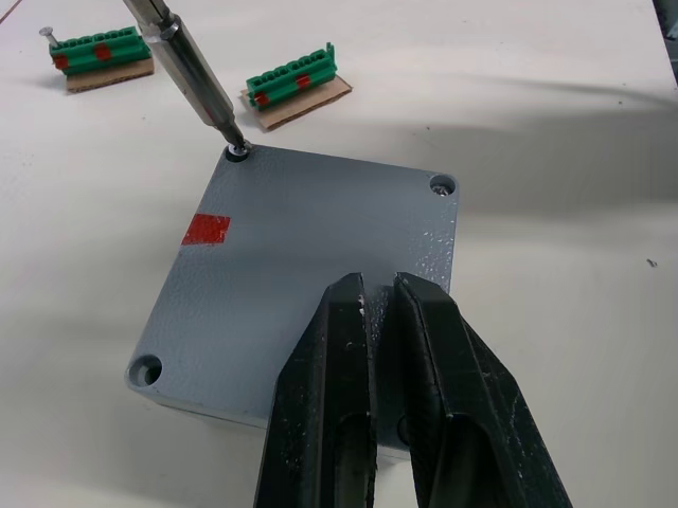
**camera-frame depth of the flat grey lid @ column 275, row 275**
Around 101 millimetres.

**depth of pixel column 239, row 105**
Around 210 millimetres.

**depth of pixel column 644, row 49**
Around 231 millimetres.

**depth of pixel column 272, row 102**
Around 199 millimetres.

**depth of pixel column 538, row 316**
Around 150 millimetres.

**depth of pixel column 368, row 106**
Around 209 millimetres.

